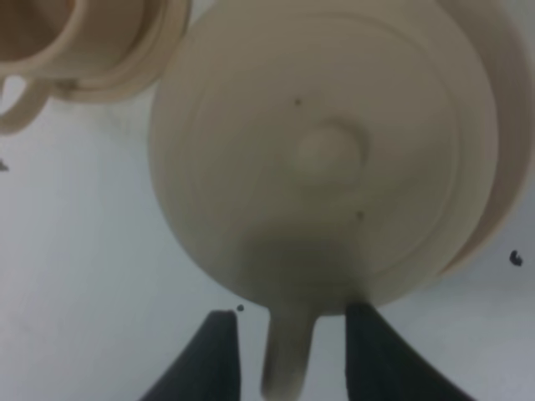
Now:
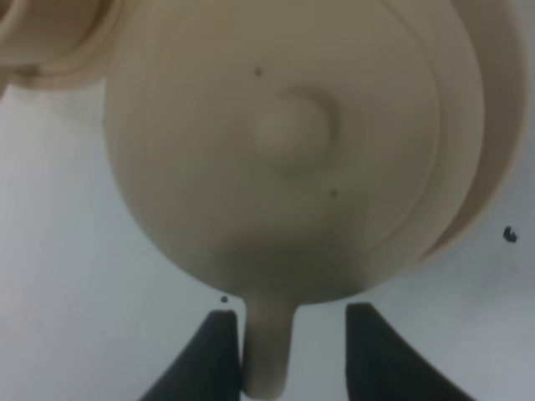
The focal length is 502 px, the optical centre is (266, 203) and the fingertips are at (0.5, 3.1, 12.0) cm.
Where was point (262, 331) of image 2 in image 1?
[284, 339]
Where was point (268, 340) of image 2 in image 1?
[287, 347]
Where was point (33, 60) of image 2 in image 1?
[77, 74]
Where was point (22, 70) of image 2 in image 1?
[63, 83]
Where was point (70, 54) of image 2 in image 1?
[109, 71]
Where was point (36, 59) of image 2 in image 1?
[79, 73]
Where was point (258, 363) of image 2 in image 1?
[279, 370]
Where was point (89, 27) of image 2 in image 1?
[129, 48]
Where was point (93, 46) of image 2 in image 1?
[131, 64]
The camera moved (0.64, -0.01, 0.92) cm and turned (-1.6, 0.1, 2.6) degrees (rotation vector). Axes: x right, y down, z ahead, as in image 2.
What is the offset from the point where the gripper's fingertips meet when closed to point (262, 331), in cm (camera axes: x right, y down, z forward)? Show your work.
Same point in image 1: (284, 339)
Lens distortion: small
Without the rotation = (284, 339) rotated by (1.6, -0.1, -2.6) degrees = (289, 323)
Parallax in x = 289 - 262 = 27 px
Pixels from centre = 289 - 266 = 23 px
Depth = (focal length * move right - pixels from centre * move ahead) / parallax = (502 * 0.64 - 23 * 0.92) / 27 = (321.28 - 21.16) / 27 = 300.12 / 27 = 11.1 cm
Right of the camera = (x - centre x) * depth / focal length = (262 - 266) * 11.1 / 502 = -0.1 cm
Down from the camera = (y - centre y) * depth / focal length = (331 - 203) * 11.1 / 502 = 2.8 cm
Offset = (right, down, depth) - fingertips = (-0.1, 2.8, 11.1) - (0.5, 3.1, 12.0) = (-0.6, -0.3, -0.9) cm
Would the fingertips close on that exact spot? yes
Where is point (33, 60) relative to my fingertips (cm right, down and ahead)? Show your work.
Same point in image 1: (77, 74)
Lens distortion: small
Without the rotation = (77, 74) rotated by (1.6, -0.1, -2.6) degrees = (69, 68)
Parallax in x = 69 - 33 = 36 px
Pixels from centre = 69 - 266 = -197 px
Depth = (focal length * move right - pixels from centre * move ahead) / parallax = (502 * 0.64 - (-197) * 0.92) / 36 = (321.28 - (-181.24)) / 36 = 502.52 / 36 = 14.0 cm
Right of the camera: about -6.3 cm
Down from the camera: about -3.9 cm
Offset = (right, down, depth) - fingertips = (-6.3, -3.9, 14.0) - (0.5, 3.1, 12.0) = (-6.8, -7.0, 2.0) cm
Would the fingertips close on that exact spot? no
